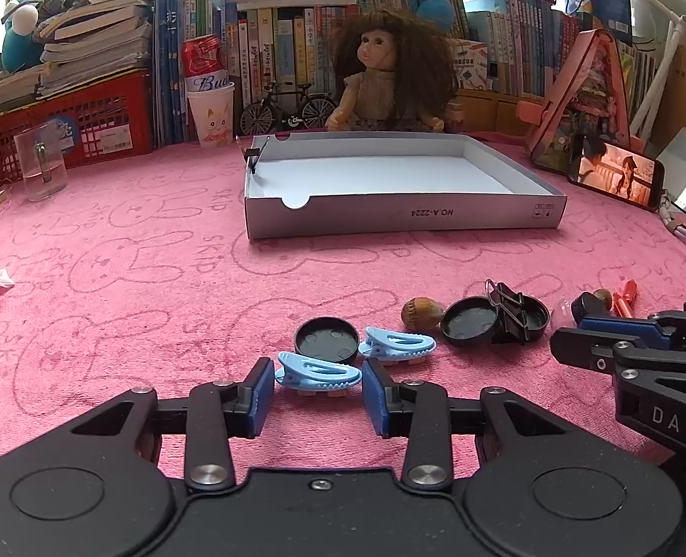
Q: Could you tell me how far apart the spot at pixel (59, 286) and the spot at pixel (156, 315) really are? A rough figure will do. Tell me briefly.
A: It's about 11 centimetres.
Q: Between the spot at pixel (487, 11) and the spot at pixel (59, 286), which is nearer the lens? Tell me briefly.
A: The spot at pixel (59, 286) sits closer.
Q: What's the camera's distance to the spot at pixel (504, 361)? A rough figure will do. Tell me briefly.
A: Depth: 19 centimetres.
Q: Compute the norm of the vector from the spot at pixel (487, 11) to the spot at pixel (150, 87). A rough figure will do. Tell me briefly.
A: Roughly 63 centimetres.
